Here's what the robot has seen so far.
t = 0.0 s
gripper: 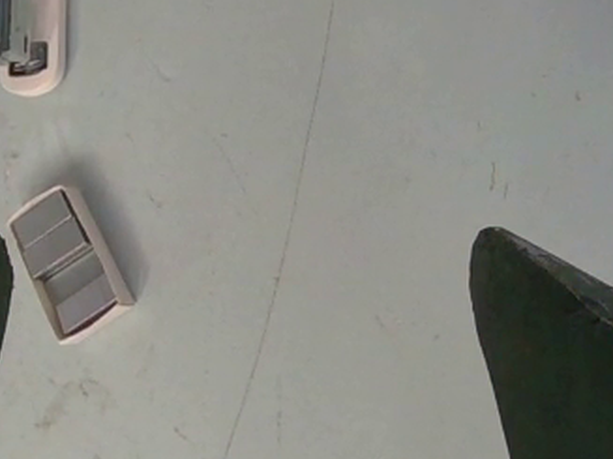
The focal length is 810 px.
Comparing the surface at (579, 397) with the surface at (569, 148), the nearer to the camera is the surface at (579, 397).
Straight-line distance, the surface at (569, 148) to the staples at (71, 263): 19 centimetres.
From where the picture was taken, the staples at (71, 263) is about 31 centimetres away.
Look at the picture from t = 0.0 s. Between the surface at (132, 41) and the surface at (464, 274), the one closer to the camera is the surface at (464, 274).
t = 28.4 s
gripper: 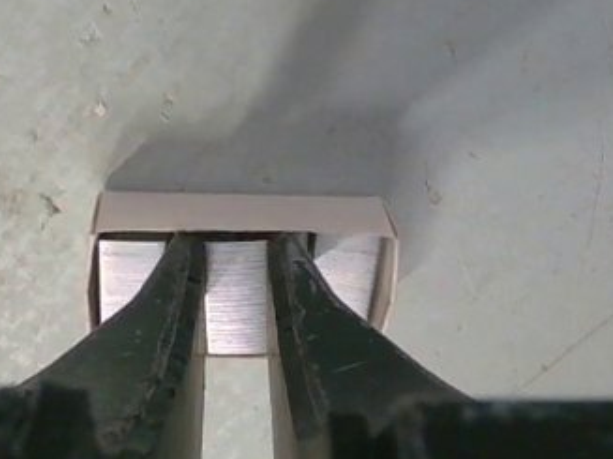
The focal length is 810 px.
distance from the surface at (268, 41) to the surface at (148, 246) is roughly 4 centimetres
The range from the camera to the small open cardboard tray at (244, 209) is 15 centimetres.
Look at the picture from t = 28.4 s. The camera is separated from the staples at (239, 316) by 15 centimetres.
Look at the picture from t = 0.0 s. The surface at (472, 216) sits 28 centimetres from the camera.
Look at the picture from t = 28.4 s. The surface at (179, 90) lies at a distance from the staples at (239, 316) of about 4 centimetres.
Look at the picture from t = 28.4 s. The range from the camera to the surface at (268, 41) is 14 centimetres.
